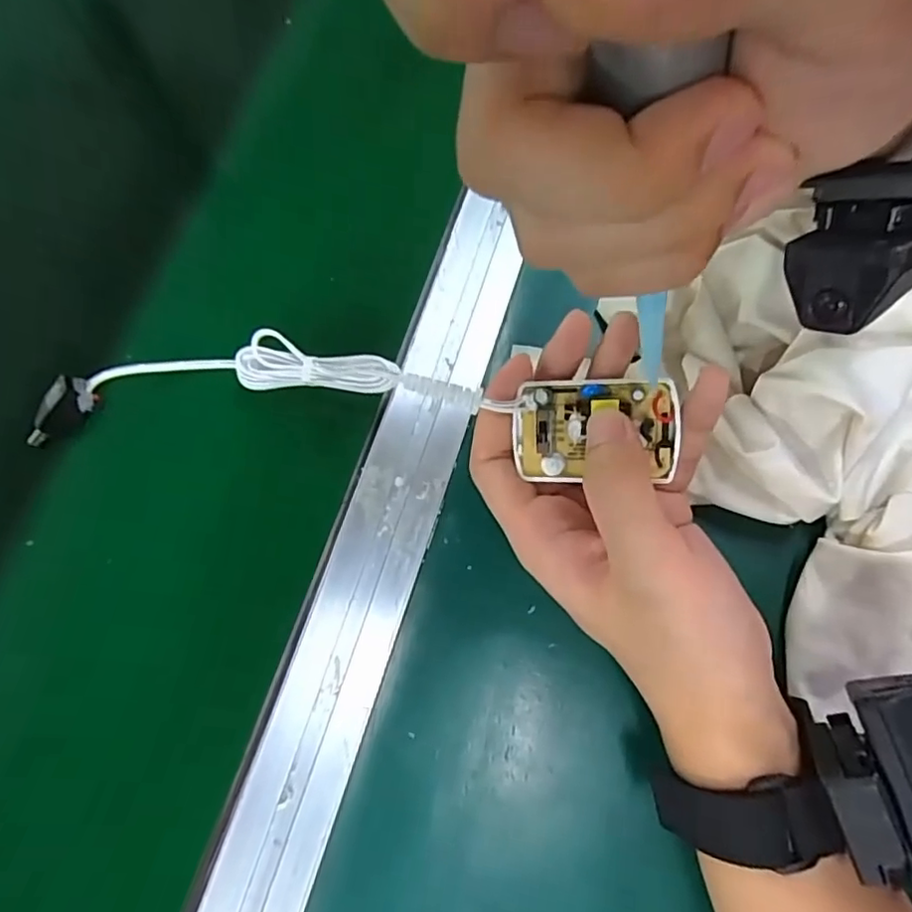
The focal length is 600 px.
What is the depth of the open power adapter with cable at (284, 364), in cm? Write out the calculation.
Edges: (57, 380), (680, 425)
True span ≈ 27.1 cm
Span in the image = √((680 − 57)² + (425 − 380)²) = 625 px
Distance from the camera = focal length × true span ÷ span in the image = 600 × 27.1 ÷ 625 = 26.0 cm
